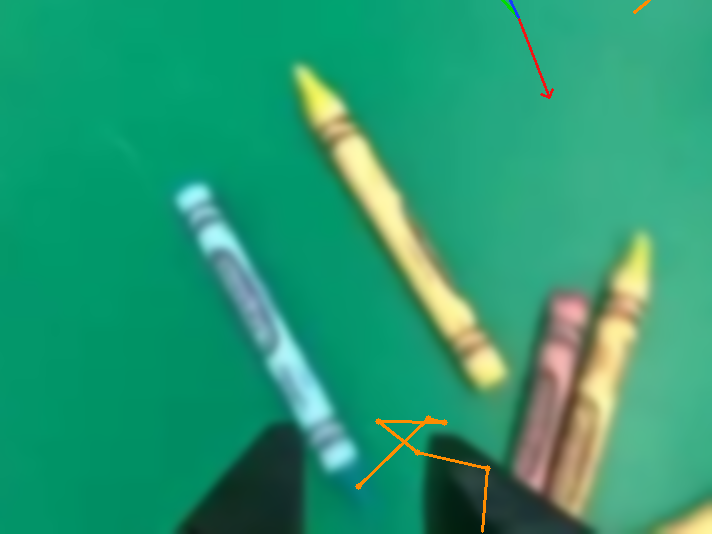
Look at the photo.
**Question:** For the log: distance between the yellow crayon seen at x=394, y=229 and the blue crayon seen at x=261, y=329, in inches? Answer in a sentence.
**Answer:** I'd say 1.6 inches.

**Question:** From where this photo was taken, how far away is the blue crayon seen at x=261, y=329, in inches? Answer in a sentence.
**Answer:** I'd say 7.8 inches.

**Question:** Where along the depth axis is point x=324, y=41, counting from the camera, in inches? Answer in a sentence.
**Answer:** It's about 8.6 inches away.

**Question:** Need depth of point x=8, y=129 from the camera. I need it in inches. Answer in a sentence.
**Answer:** It's roughly 8.4 inches from the lens.

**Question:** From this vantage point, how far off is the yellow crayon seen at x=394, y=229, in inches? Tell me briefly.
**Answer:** 8.1 inches, roughly.

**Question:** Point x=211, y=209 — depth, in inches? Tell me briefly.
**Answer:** About 8.1 inches from the camera.

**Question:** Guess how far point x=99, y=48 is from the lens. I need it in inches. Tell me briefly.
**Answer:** 8.6 inches.

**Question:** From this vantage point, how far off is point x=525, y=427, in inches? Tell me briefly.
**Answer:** Roughly 7.8 inches from the viewpoint.

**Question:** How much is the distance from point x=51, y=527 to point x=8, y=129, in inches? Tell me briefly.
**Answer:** About 4.1 inches apart.

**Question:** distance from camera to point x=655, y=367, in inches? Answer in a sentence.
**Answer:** It's 8.0 inches away.

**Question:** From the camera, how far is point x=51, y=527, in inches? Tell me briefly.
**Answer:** Approximately 7.5 inches.

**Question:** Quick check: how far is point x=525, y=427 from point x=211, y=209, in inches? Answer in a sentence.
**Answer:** That's roughly 3.7 inches.

